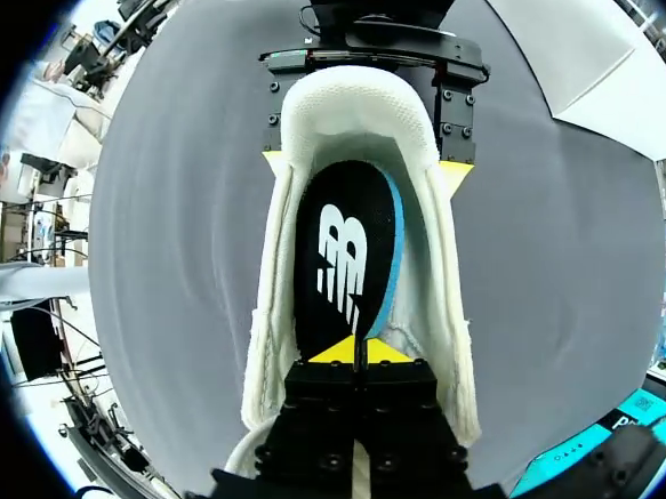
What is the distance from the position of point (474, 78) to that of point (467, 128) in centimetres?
3.1

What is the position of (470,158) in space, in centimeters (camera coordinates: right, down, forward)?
(7.3, -5.0, 10.7)

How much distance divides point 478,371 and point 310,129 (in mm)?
198

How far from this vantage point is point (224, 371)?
0.615 feet

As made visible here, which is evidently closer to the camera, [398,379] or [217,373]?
[398,379]

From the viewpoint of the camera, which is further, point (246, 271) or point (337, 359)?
point (246, 271)

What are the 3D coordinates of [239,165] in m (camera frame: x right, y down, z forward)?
(-0.082, -0.071, 0.186)

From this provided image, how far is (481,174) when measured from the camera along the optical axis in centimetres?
14.9

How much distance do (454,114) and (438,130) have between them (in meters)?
0.014

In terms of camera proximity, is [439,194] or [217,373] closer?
[439,194]

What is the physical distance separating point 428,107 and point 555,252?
16.2 centimetres

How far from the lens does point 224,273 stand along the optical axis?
186mm

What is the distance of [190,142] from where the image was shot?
200 millimetres

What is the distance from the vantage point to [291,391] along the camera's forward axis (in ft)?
0.241

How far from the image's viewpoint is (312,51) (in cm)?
10.1

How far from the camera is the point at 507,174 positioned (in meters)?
0.145

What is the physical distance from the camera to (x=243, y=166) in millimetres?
185

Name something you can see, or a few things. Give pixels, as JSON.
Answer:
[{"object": "white padded collar", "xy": [356, 110]}, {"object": "black insole", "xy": [345, 255]}]
